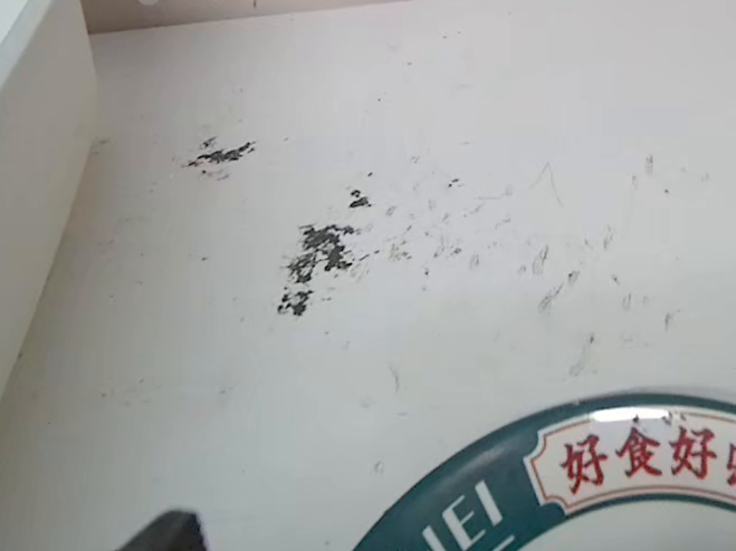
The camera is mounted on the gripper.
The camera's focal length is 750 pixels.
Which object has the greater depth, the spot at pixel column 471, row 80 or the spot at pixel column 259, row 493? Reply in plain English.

Ranking the spot at pixel column 471, row 80 and the spot at pixel column 259, row 493 by depth, the farther comes out as the spot at pixel column 471, row 80.

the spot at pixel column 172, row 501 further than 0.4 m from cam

no

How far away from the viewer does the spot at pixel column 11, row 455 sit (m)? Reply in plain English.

In camera coordinates, the spot at pixel column 11, row 455 has a depth of 0.279 m.

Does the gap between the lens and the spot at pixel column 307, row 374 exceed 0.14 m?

yes

